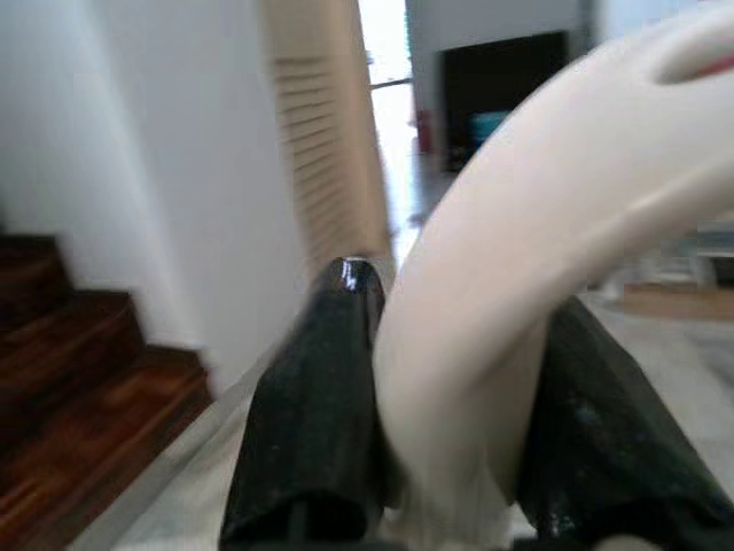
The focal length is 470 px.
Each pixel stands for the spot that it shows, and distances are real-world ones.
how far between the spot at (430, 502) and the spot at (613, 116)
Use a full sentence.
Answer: Between the spot at (430, 502) and the spot at (613, 116), the distance is 6.3cm.
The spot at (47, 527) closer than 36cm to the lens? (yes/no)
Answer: no
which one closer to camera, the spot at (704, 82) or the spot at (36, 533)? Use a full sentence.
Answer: For the spot at (704, 82) versus the spot at (36, 533), closer to the camera is the spot at (704, 82).
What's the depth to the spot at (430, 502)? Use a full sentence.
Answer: From the viewpoint of this photo, the spot at (430, 502) is 6.6cm away.
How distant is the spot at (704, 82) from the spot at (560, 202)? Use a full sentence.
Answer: The segment joining the spot at (560, 202) and the spot at (704, 82) has a length of 2.4cm.
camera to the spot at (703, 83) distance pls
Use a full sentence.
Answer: The distance from the camera to the spot at (703, 83) comes out to 6.5cm.
